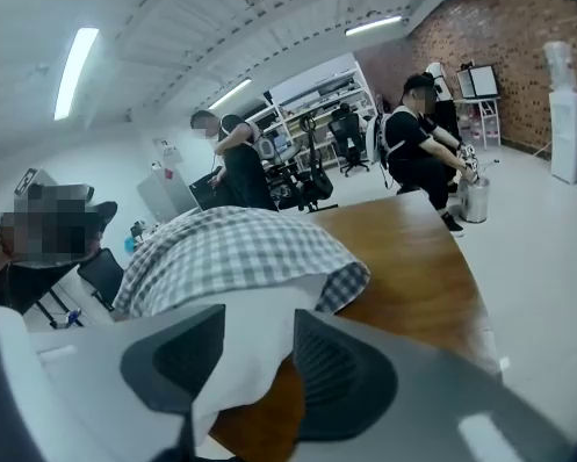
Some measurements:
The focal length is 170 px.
<question>How far away from the viewer does the point at x=262, y=156 sit in metres?</question>
<answer>Somewhere near 1.46 meters.</answer>
<question>I wonder if the point at x=353, y=148 is further away from the camera than the point at x=276, y=194. True or false?</question>
<answer>True</answer>
<question>Find the distance between the point at x=231, y=137 and the camera. Measure in metres.</question>
<answer>Close to 1.25 meters.</answer>
<question>Quick check: how far is the point at x=231, y=137 from the point at x=224, y=153 in metres?</question>
<answer>Just about 0.18 meters.</answer>
<question>Checking: how far is the point at x=369, y=139 from my camera right now in metres?</question>
<answer>1.40 meters from the camera.</answer>
<question>Guess how far the point at x=224, y=153 is from the lens. Measure in metres.</question>
<answer>Depth: 1.37 meters.</answer>
